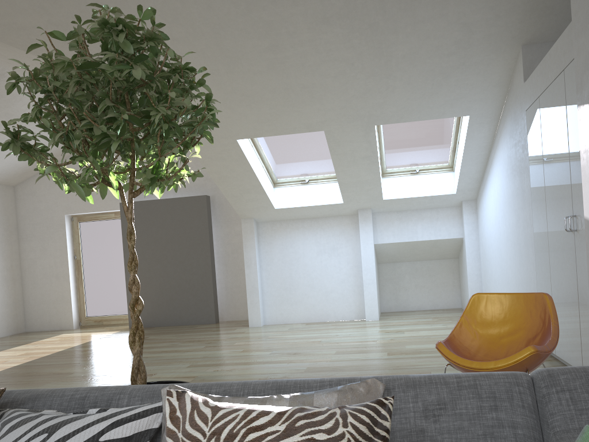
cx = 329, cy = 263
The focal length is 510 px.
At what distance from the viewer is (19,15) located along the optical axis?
4291 mm

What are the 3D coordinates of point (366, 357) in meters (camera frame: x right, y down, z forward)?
(0.36, 0.94, 5.10)

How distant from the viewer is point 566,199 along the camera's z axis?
378 centimetres

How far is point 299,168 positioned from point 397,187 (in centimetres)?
145

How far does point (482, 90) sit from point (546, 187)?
1576 mm

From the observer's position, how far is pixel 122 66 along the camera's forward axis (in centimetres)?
163

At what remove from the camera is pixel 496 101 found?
5459 millimetres

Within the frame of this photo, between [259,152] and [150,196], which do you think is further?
[150,196]

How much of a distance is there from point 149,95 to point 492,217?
546 cm

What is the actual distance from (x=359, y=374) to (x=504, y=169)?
2.92 meters

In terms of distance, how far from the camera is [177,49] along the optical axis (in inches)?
184

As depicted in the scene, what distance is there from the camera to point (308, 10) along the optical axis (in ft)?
14.1

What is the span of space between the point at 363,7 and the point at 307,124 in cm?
170

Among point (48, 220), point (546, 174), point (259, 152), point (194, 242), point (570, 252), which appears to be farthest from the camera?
point (48, 220)

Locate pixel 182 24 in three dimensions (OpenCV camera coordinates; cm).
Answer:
(-128, -206, 441)

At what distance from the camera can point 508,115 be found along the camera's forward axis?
17.6 ft

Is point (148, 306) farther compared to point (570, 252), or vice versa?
point (148, 306)

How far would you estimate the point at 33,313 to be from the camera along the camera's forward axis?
9684mm

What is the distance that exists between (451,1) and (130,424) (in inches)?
164

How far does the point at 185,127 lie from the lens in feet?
6.06

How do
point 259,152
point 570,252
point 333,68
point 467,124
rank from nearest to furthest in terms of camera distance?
point 570,252 → point 333,68 → point 467,124 → point 259,152

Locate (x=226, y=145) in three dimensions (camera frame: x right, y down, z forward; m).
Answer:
(-1.24, -1.42, 6.14)

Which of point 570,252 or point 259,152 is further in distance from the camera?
point 259,152
